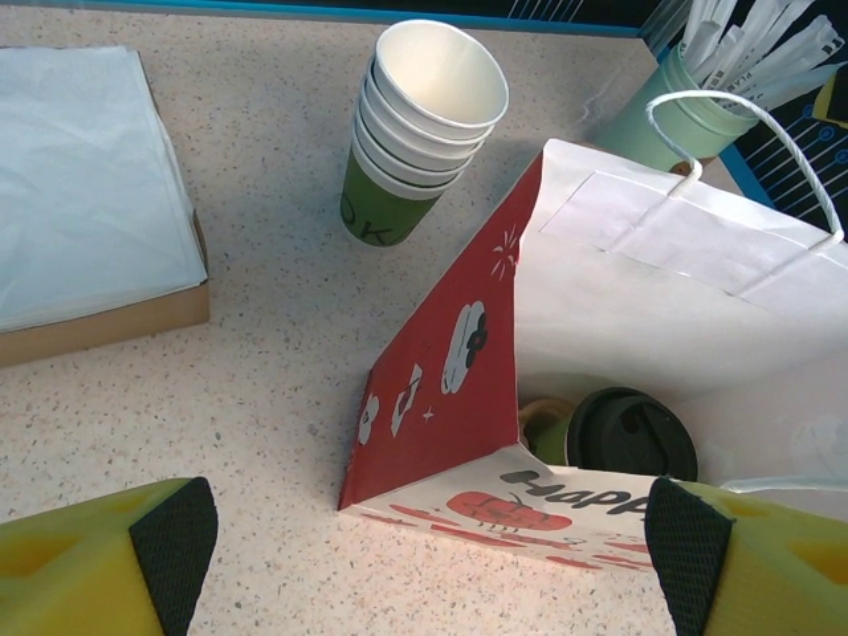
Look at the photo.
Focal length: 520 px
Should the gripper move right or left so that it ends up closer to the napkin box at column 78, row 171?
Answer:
left
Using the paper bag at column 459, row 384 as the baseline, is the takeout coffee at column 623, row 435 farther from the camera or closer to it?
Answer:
farther
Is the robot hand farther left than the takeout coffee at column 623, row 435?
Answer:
yes
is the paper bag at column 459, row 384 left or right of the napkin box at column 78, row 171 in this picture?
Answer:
right
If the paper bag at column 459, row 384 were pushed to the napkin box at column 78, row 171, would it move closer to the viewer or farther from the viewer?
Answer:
farther
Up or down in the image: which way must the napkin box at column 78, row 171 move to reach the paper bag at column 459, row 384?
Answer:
down
